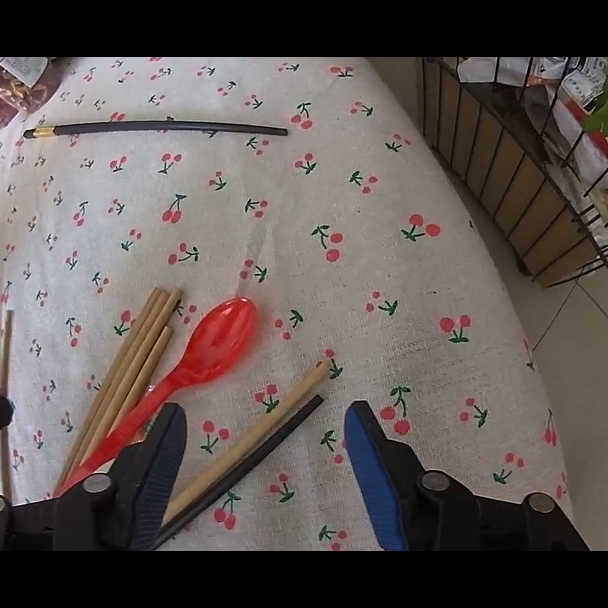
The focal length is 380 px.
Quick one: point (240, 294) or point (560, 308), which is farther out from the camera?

point (560, 308)

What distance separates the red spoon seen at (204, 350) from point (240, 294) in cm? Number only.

3.0

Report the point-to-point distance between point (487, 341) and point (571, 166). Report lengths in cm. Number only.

21.1

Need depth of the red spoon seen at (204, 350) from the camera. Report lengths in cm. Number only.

16.1

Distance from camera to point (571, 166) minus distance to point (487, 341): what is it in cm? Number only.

9.1

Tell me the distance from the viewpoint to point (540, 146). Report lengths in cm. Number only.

25.3

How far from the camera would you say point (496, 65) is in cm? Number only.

23.1

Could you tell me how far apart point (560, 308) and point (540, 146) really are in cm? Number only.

26.9

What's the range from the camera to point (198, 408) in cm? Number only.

16.1

